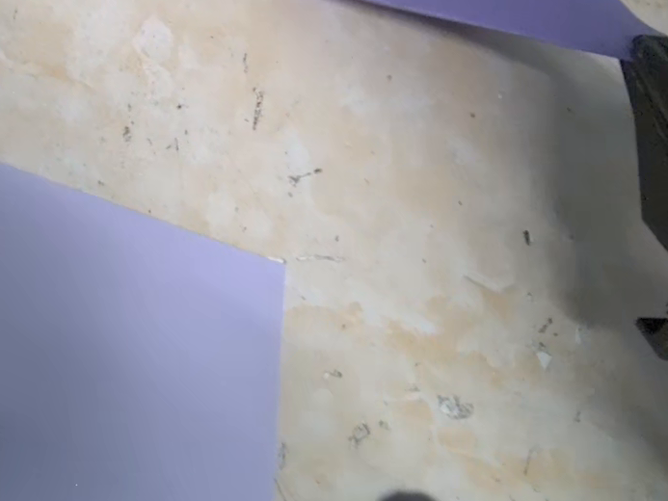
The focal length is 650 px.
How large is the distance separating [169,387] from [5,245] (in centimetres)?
6.2

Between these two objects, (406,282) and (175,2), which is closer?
(175,2)

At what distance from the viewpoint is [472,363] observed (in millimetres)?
274

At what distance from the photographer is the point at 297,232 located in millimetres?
237

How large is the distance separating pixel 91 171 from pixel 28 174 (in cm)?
2.1

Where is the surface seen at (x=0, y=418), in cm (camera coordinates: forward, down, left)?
(15.5, 4.3, 8.4)

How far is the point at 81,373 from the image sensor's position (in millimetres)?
173

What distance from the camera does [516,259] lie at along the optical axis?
308mm

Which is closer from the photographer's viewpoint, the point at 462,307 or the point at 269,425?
the point at 269,425

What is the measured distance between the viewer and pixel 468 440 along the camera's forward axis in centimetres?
26.2

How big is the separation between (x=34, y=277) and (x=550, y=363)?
0.681 ft

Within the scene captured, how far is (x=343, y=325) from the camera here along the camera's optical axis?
239 millimetres

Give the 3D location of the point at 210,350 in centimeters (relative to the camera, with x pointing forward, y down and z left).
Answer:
(20.2, 2.9, 3.8)

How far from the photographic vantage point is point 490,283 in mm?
294

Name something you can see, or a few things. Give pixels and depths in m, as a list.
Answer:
- square paper (4, 430): 0.155 m

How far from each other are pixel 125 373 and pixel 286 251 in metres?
0.073

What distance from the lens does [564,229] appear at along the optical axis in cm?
33.5

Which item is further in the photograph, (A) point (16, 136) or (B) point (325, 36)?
(B) point (325, 36)
